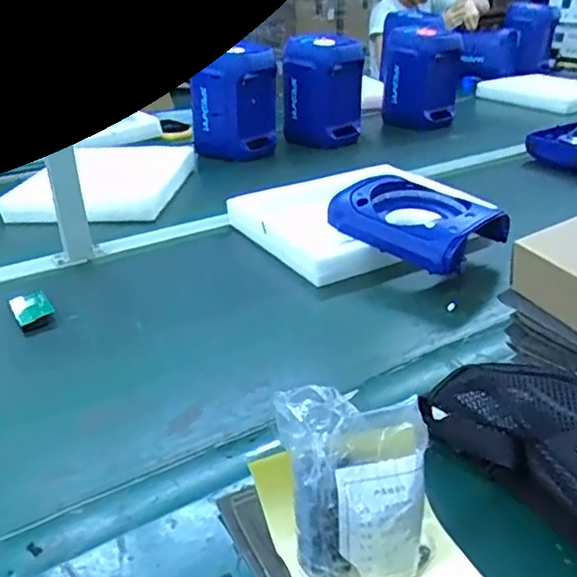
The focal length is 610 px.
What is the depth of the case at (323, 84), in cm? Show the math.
Opposite edges: (325, 33), (325, 148)
Physical span ≈ 25.8 cm
Span in the image = 148 − 33 = 115 px
Distance from the camera = focal length × physical span / span in the image = 610 × 25.8 / 115 = 136.9 cm
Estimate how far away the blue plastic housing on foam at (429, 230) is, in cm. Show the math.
Opposite edges: (340, 191), (503, 242)
Physical span ≈ 25.3 cm
Span in the image = √((503 − 340)² + (242 − 191)²) = 171 px
Distance from the camera = focal length × physical span / span in the image = 610 × 25.3 / 171 = 90.3 cm
